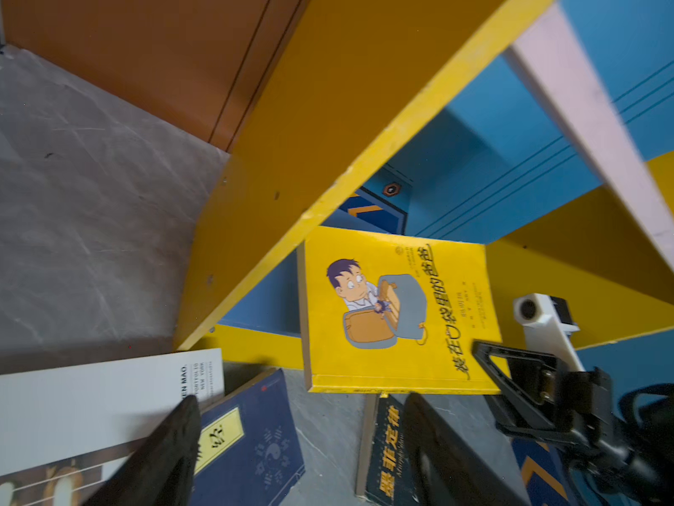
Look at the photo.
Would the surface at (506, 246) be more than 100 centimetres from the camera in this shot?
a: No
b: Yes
a
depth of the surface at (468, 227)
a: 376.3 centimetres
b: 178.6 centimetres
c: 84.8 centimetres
c
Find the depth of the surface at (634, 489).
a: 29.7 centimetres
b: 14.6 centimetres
a
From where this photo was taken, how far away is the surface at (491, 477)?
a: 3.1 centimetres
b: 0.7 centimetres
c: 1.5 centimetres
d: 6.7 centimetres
d
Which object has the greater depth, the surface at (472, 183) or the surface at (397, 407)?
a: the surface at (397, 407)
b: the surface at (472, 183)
b
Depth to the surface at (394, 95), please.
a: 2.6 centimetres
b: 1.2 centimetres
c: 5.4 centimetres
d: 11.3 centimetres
d
